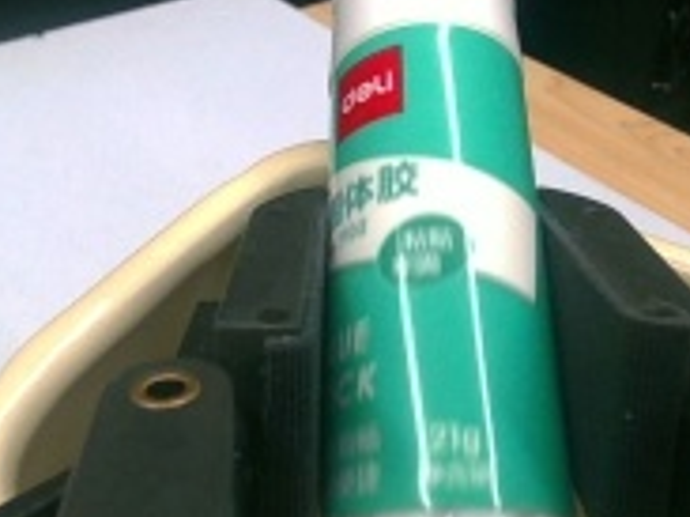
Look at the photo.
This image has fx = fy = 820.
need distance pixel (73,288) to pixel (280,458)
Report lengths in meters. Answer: ~0.205 meters
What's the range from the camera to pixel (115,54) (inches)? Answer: ~15.1 inches
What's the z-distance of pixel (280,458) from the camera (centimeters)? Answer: ~6.9 centimeters
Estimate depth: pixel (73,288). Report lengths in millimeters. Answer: ~258 millimeters
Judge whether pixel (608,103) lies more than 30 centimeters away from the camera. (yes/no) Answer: yes
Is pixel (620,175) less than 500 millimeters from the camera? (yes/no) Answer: yes
